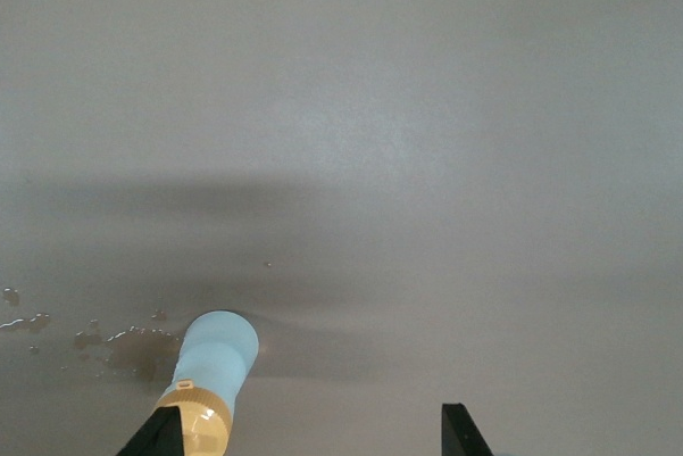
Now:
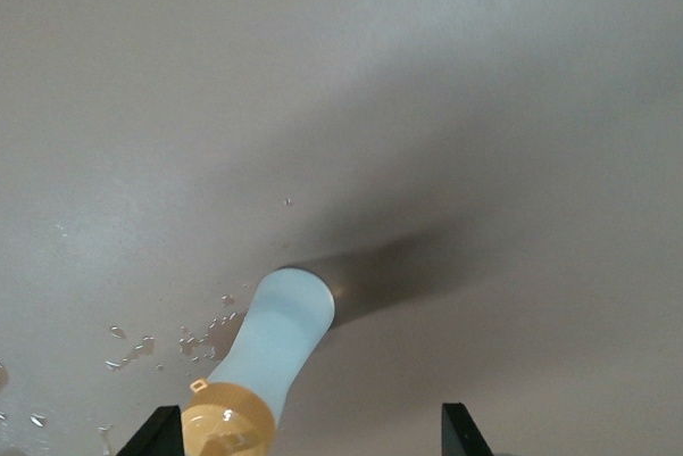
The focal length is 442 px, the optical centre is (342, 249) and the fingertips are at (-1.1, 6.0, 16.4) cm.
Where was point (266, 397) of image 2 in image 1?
[231, 413]
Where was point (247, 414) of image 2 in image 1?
[224, 421]
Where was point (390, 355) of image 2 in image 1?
[275, 416]
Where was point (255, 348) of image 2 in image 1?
[221, 370]
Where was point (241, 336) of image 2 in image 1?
[200, 354]
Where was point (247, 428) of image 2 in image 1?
[222, 433]
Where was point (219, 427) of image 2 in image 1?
[198, 424]
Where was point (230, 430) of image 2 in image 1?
[207, 431]
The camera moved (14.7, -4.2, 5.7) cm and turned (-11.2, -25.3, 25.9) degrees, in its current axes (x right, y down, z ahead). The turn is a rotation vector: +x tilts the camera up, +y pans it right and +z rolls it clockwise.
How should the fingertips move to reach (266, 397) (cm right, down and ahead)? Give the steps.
Same point in image 1: (231, 413)
Lens distortion: small
With the camera's turn undone = (231, 413) rotated by (11.2, 25.3, -25.9) degrees = (486, 311)
Shift in x = 486 - 266 = 220 px
Pixels from centre = 486 - 342 = 144 px
Depth = (focal length * move right - pixels from centre * move ahead) / shift = (442 * 14.7 - 144 * 5.7) / 220 = (6497.4 - 820.8) / 220 = 5676.6 / 220 = 25.8 cm
Right of the camera = (x - centre x) * depth / focal length = (266 - 342) * 25.8 / 442 = -4.4 cm
Down from the camera = (y - centre y) * depth / focal length = (397 - 249) * 25.8 / 442 = 8.6 cm
Offset = (right, down, depth) - fingertips = (-4.4, 8.6, 25.8) - (-1.1, 6.0, 16.4) = (-3.3, 2.6, 9.4) cm
Would closing now pinch that exact spot? no
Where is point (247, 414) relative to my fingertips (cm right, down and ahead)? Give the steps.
Same point in image 1: (224, 421)
Lens distortion: small
With the camera's turn undone = (224, 421) rotated by (11.2, 25.3, -25.9) degrees = (483, 320)
Shift in x = 483 - 247 = 236 px
Pixels from centre = 483 - 342 = 141 px
Depth = (focal length * move right - pixels from centre * move ahead) / shift = (442 * 14.7 - 141 * 5.7) / 236 = (6497.4 - 803.7) / 236 = 5693.7 / 236 = 24.1 cm
Right of the camera = (x - centre x) * depth / focal length = (247 - 342) * 24.1 / 442 = -5.2 cm
Down from the camera = (y - centre y) * depth / focal length = (414 - 249) * 24.1 / 442 = 9.0 cm
Offset = (right, down, depth) - fingertips = (-5.2, 9.0, 24.1) - (-1.1, 6.0, 16.4) = (-4.1, 3.0, 7.7) cm
Would closing now pinch that exact spot? no
